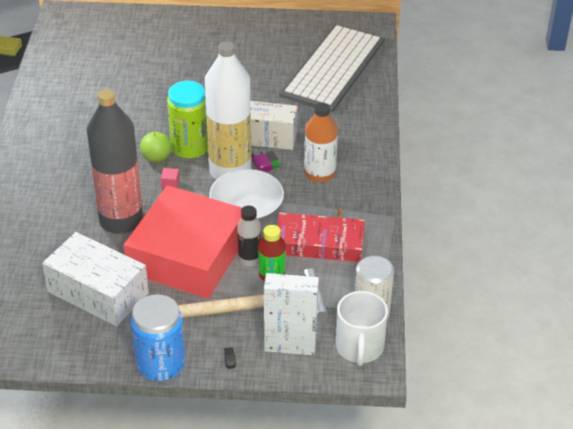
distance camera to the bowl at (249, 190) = 243 centimetres
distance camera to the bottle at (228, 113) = 233 centimetres
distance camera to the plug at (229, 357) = 210 centimetres
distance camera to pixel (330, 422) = 285 centimetres
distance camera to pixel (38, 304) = 221 centimetres
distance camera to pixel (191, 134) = 246 centimetres
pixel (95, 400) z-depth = 289 centimetres
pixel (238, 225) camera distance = 223 centimetres
